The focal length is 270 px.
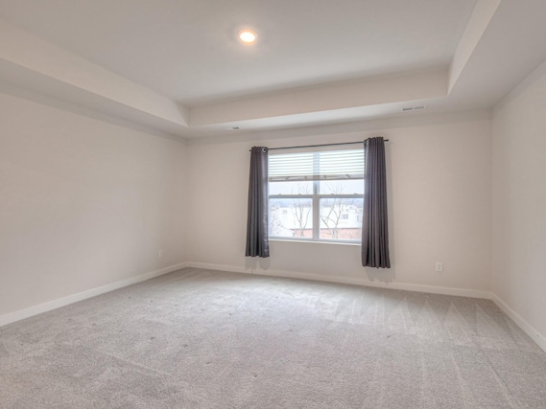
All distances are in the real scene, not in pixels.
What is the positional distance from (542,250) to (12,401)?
397cm

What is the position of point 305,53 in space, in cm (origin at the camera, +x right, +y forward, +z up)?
(32, 256, 147)

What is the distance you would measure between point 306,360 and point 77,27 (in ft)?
10.8

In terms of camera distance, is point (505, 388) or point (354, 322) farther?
point (354, 322)

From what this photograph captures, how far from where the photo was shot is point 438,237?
3.41 m

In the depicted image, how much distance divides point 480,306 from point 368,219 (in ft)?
5.19

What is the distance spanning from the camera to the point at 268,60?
8.94ft

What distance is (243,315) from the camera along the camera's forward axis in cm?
288

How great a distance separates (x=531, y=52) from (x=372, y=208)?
214 centimetres

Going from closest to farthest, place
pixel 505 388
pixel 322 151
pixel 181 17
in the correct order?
pixel 505 388 → pixel 181 17 → pixel 322 151

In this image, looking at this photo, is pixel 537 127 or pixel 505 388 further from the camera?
pixel 537 127

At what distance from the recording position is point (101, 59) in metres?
2.82

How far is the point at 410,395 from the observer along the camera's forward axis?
1.63m

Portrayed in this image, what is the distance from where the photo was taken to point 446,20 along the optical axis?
204 centimetres

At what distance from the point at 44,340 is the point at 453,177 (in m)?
4.66

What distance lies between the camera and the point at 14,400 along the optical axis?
1.69 metres

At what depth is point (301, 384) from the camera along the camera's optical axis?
1766 mm

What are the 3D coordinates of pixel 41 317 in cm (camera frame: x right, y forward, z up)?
(-239, 287, -117)

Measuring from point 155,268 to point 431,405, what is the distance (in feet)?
13.4

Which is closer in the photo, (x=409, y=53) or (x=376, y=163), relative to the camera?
(x=409, y=53)

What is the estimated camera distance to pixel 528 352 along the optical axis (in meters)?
2.04

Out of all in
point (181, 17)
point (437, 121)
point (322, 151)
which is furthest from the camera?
point (322, 151)

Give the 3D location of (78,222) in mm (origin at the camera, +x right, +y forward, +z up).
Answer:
(-2359, 3349, -222)
